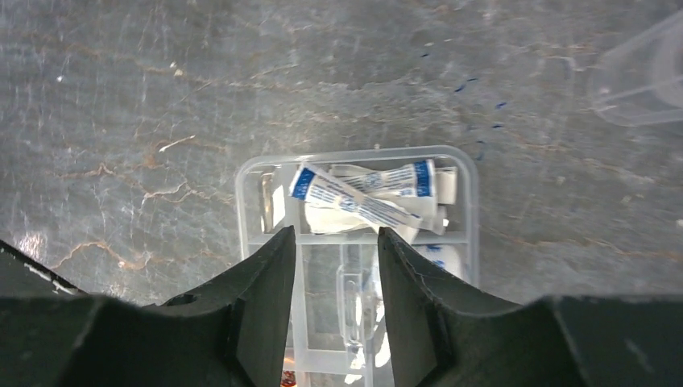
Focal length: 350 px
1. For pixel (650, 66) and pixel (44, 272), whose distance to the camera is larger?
Pixel (44, 272), I'd say.
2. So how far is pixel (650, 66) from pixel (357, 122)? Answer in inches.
Best guess: 6.9 in.
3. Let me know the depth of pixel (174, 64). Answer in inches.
Its depth is about 10.4 in.
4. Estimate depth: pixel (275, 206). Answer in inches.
10.2 in, roughly.
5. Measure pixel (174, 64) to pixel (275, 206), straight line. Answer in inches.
Looks like 5.3 in.
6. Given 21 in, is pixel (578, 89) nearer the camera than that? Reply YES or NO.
YES
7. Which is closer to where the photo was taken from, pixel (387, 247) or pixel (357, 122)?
Pixel (387, 247) is in front.
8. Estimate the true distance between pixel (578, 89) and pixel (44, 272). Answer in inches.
They're about 17.5 in apart.
